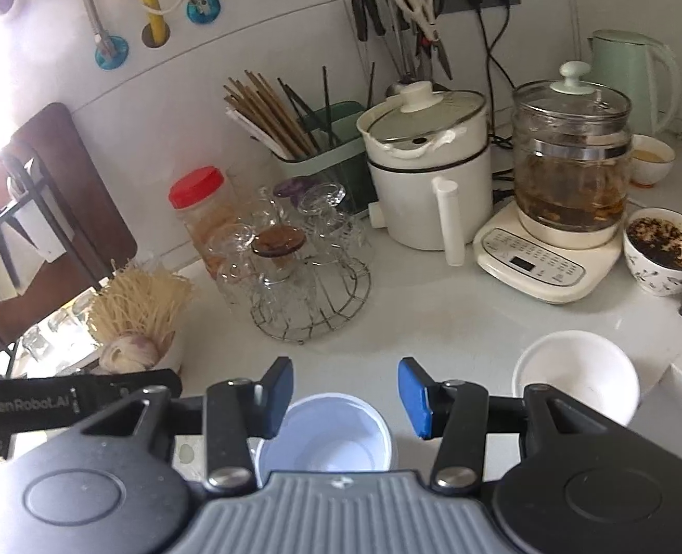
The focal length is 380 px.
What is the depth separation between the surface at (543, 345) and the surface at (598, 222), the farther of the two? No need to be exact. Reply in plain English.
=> by 6 centimetres
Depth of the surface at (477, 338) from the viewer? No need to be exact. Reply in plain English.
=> Its depth is about 40 centimetres.
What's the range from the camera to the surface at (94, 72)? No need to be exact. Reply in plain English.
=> 45 centimetres or so.
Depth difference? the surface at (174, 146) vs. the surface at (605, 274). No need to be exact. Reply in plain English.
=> Around 19 centimetres deeper.
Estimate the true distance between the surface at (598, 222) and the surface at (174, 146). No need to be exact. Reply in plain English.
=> Estimated: 62 centimetres.
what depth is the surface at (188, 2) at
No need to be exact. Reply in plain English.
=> The depth is 44 centimetres.
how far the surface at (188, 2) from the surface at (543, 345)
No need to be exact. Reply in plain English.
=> Estimated: 65 centimetres.
